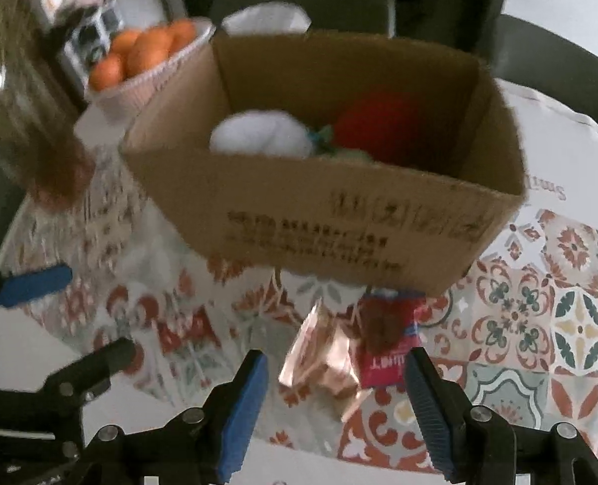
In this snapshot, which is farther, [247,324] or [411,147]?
[247,324]

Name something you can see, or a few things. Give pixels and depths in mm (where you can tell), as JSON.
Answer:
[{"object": "red packet", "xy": [388, 340], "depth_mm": 212}, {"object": "copper foil wrapper", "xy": [324, 363], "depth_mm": 191}, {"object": "patterned tablecloth", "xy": [579, 331], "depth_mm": 204}, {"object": "cardboard box", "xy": [330, 152]}, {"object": "white plush", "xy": [260, 134], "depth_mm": 212}, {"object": "red plush", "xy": [380, 119], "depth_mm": 223}]

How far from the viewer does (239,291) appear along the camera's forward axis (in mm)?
272

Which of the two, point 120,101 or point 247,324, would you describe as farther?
point 120,101

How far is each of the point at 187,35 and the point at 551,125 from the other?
2.156ft

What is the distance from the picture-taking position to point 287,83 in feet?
0.830

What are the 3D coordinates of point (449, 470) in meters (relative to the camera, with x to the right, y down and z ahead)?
(0.037, 0.058, 0.056)

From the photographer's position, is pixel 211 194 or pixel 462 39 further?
pixel 462 39

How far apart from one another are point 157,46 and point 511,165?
483mm

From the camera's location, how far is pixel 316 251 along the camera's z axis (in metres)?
0.215

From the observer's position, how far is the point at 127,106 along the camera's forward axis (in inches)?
16.54

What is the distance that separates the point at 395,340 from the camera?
8.24 inches

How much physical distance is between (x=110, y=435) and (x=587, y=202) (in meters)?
0.496

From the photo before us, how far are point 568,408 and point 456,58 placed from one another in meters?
0.328

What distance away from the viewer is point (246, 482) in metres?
0.192

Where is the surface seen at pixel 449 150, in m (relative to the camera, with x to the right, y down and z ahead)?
(0.142, -0.093, 0.262)

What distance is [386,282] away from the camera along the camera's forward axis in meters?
0.235

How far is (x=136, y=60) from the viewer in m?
0.360
